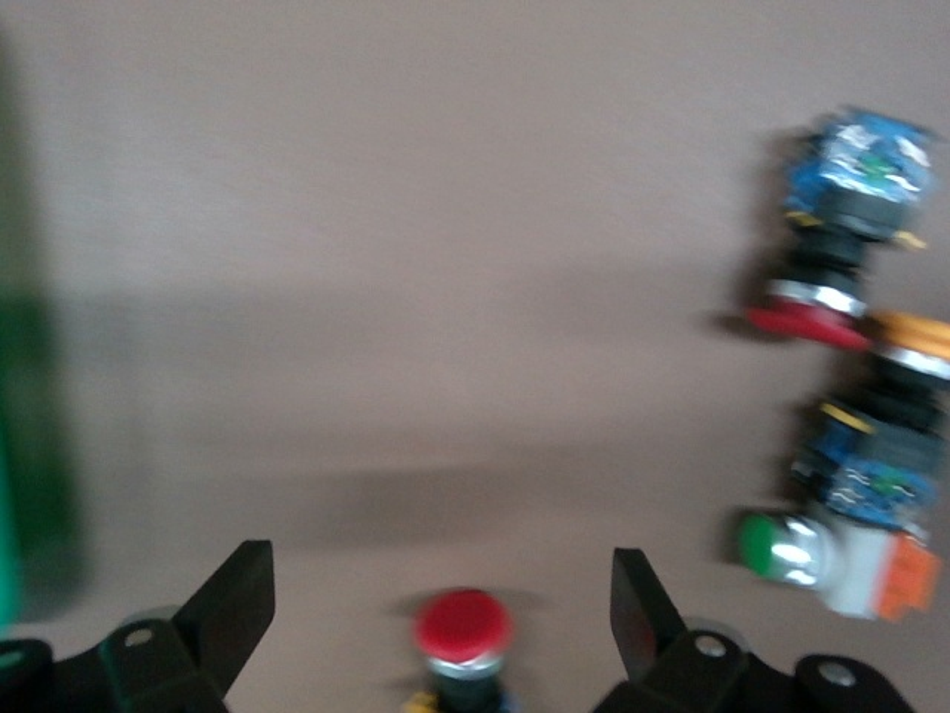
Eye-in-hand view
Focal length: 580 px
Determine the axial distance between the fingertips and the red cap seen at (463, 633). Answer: About 55 millimetres.
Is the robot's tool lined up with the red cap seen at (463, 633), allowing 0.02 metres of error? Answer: No.
